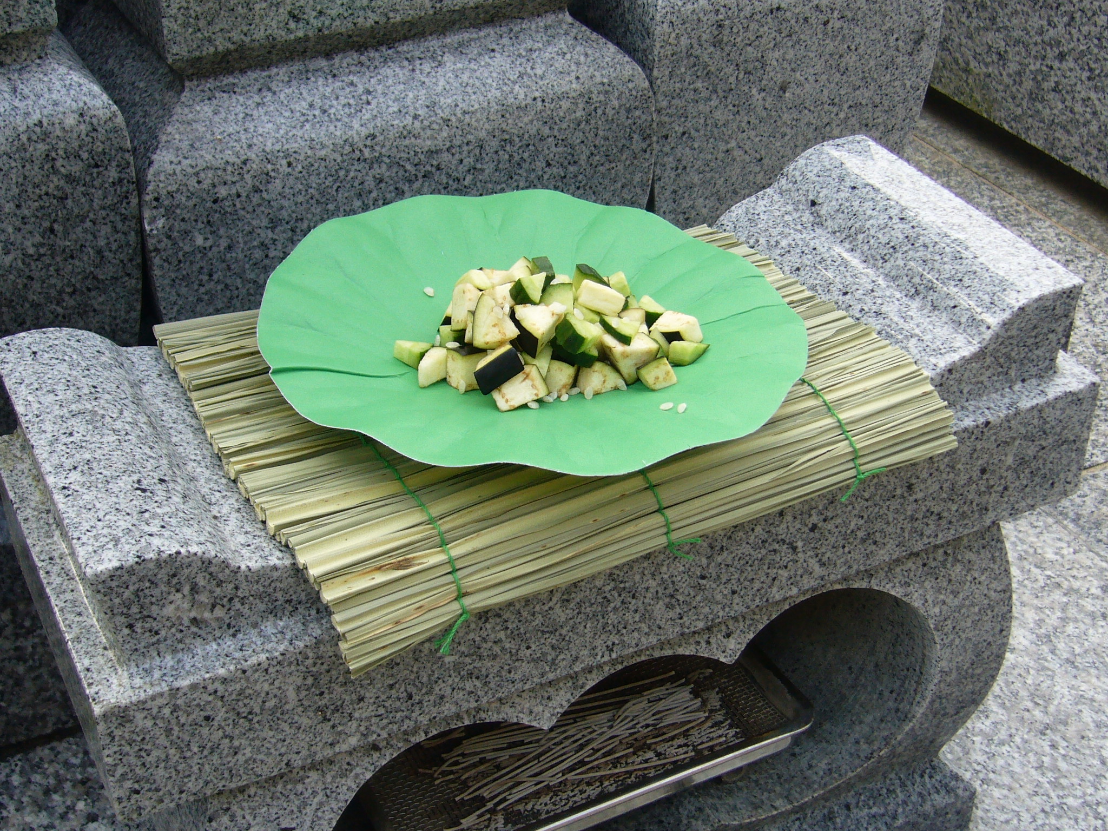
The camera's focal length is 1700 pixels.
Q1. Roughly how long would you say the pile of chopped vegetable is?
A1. Approx. 132 millimeters

